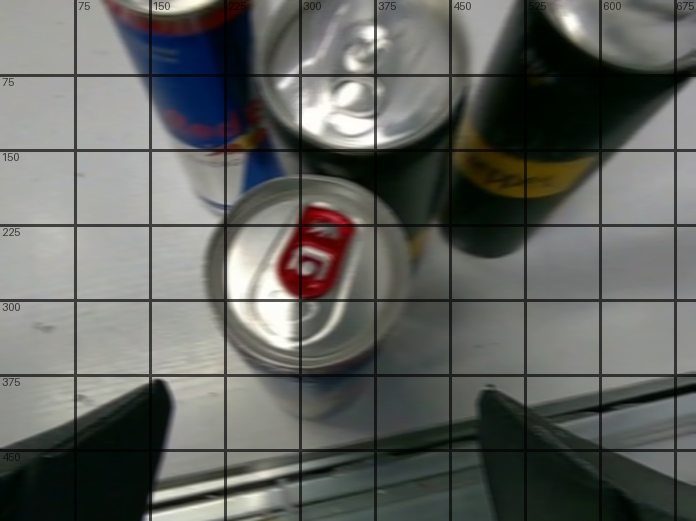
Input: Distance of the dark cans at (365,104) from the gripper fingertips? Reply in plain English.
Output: From the fingertips, the distance to the dark cans at (365,104) comes to 0.077 metres.
